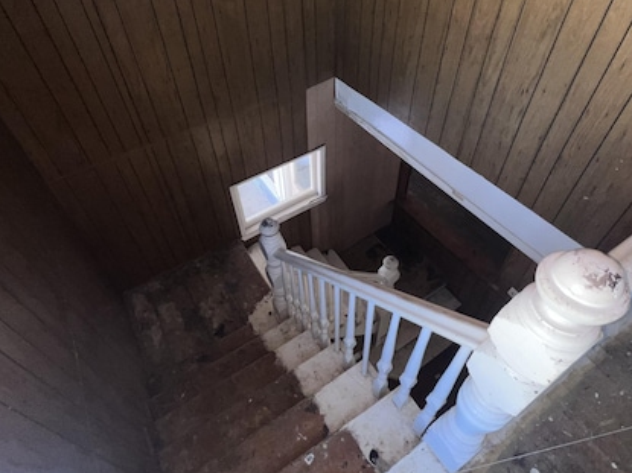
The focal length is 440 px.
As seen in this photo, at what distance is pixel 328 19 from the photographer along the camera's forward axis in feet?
8.99

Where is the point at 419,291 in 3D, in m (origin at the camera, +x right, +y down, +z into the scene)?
(1.09, 0.56, 4.91)

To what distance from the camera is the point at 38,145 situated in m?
2.30

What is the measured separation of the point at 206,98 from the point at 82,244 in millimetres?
1242

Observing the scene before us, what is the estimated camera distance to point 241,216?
12.2 feet

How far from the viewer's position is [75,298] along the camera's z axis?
214cm

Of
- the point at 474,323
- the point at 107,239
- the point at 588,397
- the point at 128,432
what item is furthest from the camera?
the point at 107,239

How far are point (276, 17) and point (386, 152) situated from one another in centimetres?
203

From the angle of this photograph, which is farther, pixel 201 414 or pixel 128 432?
pixel 201 414

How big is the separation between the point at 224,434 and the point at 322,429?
601mm

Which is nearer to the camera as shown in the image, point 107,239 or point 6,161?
point 6,161

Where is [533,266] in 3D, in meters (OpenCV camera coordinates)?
(1.56, 0.20, 3.35)

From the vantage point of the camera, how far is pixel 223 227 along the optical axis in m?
3.66

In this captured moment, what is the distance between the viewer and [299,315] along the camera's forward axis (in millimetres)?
2897

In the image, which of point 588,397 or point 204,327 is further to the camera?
point 204,327

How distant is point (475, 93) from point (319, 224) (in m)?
2.49

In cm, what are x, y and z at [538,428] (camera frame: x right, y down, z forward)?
(77, 66, 169)

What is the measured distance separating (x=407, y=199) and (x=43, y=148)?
358cm

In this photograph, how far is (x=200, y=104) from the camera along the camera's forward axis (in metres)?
2.70

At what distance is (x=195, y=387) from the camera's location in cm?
282

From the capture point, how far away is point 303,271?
84.9 inches

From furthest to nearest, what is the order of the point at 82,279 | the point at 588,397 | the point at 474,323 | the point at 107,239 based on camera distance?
the point at 107,239 > the point at 82,279 > the point at 588,397 > the point at 474,323

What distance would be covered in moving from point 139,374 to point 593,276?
263cm
